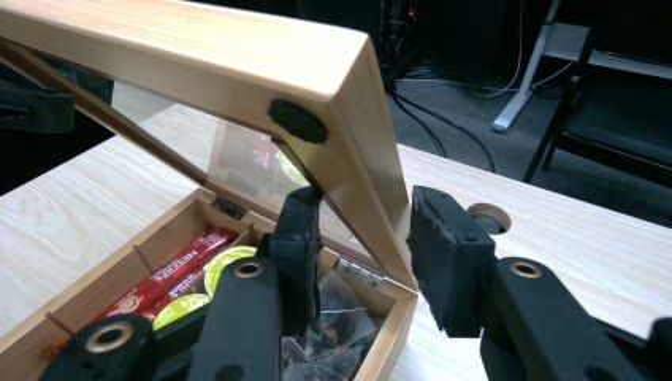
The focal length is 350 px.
**Work out whether point <531, 91> or point <536, 305> is the more distant one.**
point <531, 91>

**Nearer to camera: point <599, 299>, or point <439, 150>?**
point <599, 299>

**Tell me the distance from the viewpoint to point <29, 283>. Use m. No need to be exact.**
0.35 m

**Out of point <365, 26> and point <137, 291>, which is closer in?**
point <137, 291>

**I'm wondering how far point <137, 291> is from point <29, 283>. Use m. No need to be exact.**
0.17 m

